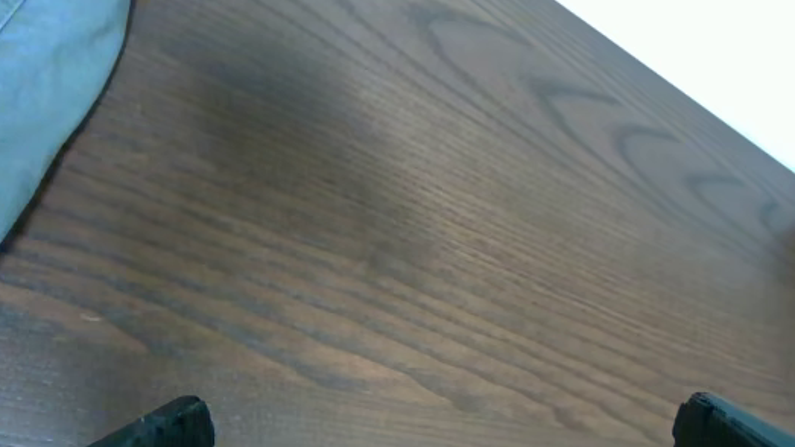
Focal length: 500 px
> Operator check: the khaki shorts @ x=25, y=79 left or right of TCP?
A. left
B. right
A.
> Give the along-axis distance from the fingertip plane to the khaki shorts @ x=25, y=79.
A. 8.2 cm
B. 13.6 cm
B.
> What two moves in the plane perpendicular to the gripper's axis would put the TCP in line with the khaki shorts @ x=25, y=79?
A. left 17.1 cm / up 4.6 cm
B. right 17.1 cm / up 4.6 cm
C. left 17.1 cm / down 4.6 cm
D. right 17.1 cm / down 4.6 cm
A.
